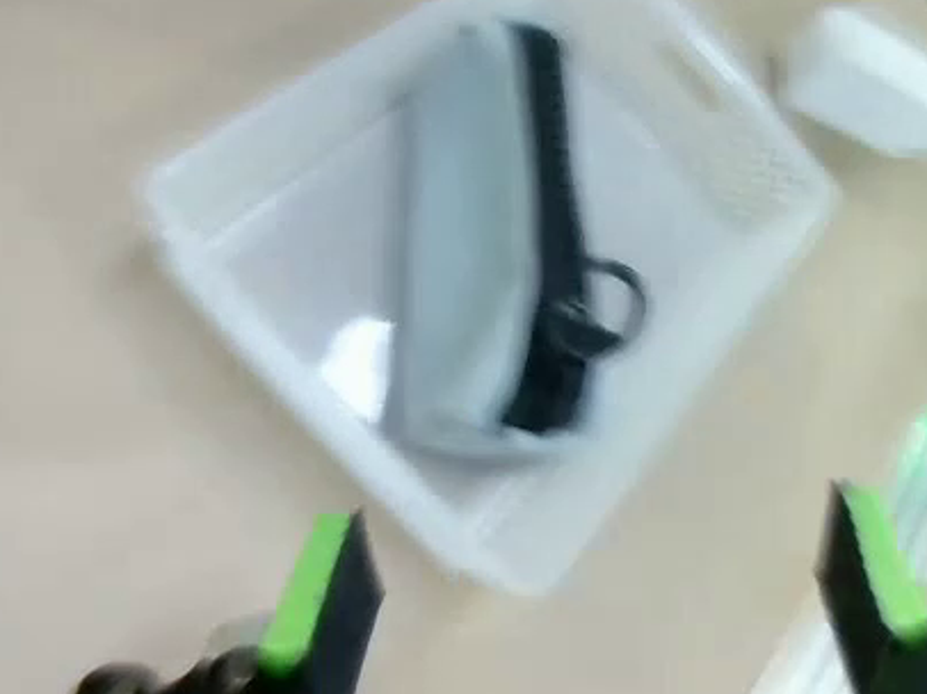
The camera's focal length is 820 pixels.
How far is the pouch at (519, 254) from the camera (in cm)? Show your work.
True size: about 20.7 cm
Opposite edges: (509, 458), (532, 23)
Size in the image = sqrt((532 - 509)^2 + (458 - 23)^2) = 436 px
Depth = focal length * true size / size in the image = 820 * 20.7 / 436 = 38.9 cm
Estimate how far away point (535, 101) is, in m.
0.376
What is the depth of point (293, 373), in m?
0.302
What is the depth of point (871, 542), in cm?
11.7
